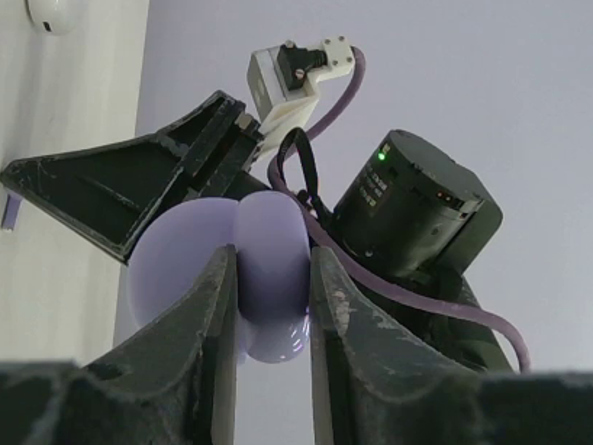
How far is the spot at pixel (87, 437) from where the picture was taken?
A. 1.9 centimeters B. 3.4 centimeters
B
depth from camera for the spot at pixel (335, 296)
A. 21.9 centimeters B. 10.6 centimeters
B
Quick check: how far is the spot at pixel (87, 437) from the spot at pixel (351, 363)?
A. 4.7 centimeters B. 2.2 centimeters
A
What's the camera's distance to the spot at pixel (444, 265)?
A. 52.8 centimeters B. 29.8 centimeters C. 93.7 centimeters D. 16.8 centimeters
B
Could you estimate how far the spot at pixel (300, 28) is from the camera?
A. 167.7 centimeters B. 79.7 centimeters C. 352.9 centimeters
B
